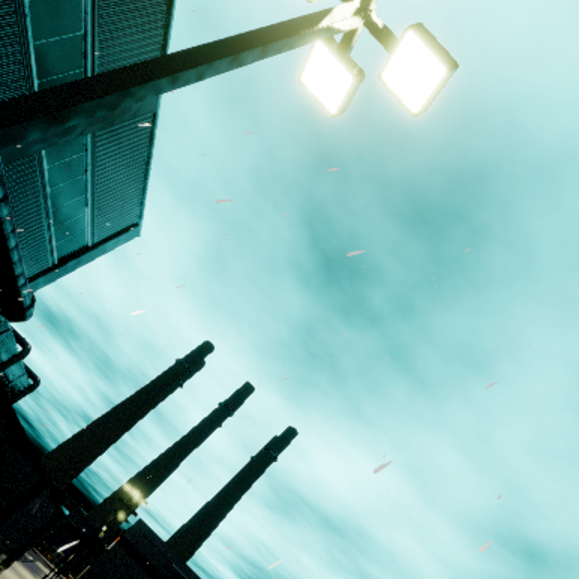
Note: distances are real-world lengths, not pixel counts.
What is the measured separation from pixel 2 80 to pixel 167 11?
491 cm

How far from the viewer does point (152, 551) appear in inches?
2219

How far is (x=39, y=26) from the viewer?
43.8ft

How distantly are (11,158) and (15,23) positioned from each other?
395cm

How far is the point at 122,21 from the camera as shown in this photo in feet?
48.4

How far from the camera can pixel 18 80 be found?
45.8 feet

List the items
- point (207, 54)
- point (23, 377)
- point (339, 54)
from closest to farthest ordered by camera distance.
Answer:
point (207, 54) < point (339, 54) < point (23, 377)

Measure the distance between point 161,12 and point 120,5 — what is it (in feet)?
4.79

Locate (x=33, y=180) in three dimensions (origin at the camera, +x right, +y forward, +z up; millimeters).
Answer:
(-7846, 17171, 3273)

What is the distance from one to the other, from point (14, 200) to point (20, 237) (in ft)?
6.95

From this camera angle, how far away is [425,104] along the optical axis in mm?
5577

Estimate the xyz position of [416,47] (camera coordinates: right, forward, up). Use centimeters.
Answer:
(143, 536, 259)

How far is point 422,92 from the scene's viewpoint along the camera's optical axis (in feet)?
18.2

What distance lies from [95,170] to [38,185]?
212 cm

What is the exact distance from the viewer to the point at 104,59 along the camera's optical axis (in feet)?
50.3

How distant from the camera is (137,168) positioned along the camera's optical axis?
20809mm

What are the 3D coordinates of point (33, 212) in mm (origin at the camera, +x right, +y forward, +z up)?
(-8462, 18380, 2454)

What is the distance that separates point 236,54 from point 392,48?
6.82 ft

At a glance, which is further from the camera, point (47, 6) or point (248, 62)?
point (47, 6)

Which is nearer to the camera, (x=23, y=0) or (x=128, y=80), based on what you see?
(x=128, y=80)

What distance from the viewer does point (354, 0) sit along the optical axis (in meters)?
5.59

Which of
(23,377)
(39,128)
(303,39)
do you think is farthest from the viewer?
(23,377)
